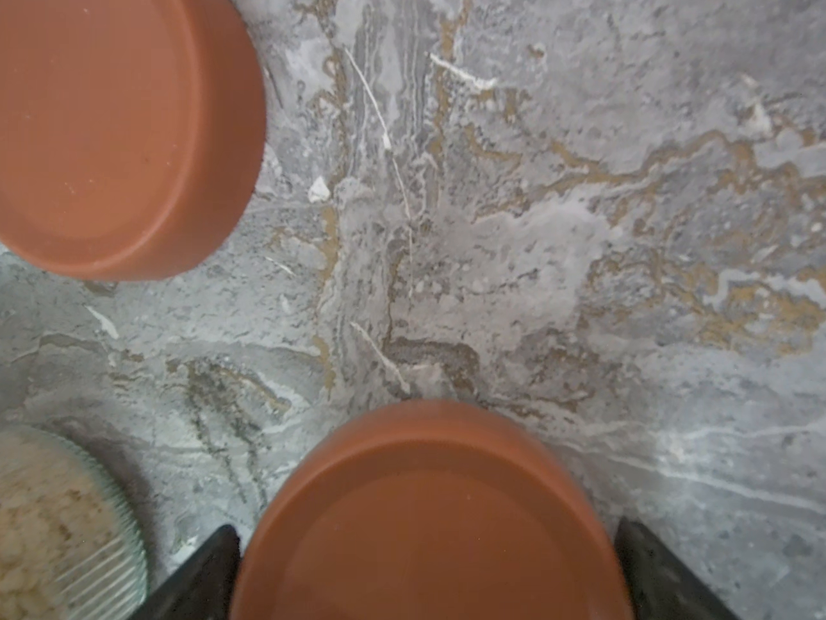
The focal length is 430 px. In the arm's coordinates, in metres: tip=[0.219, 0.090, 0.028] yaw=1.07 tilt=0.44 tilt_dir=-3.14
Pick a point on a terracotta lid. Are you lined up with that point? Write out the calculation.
Terracotta lid: at (430, 579)
Spot straight below the gripper: (436, 550)
Gap right in the image ≈ 0.002 m
Gap up in the image ≈ 0.005 m (measured parallel to the ground, though from here the point appears below the landing spot)
Image right, in the arm's axes = (cos(yaw), sin(yaw)) = (cos(1.07), sin(1.07)) = (0.480, 0.877)
Image up, in the arm's axes = (-sin(yaw), cos(yaw)) = (-0.877, 0.480)
Move = gap right * image right + gap up * image up = 0.002 * (0.480, 0.877) + 0.005 * (-0.877, 0.480) = (-0.003, 0.004) m
Target = tip + move = (0.219, 0.090) + (-0.003, 0.004) = (0.216, 0.094) m
Distance to move = sqrt((-0.003)^2 + 0.004^2) = 0.005 m
Lined up (within 0.02 m)? 0.005 < 0.02, so yes
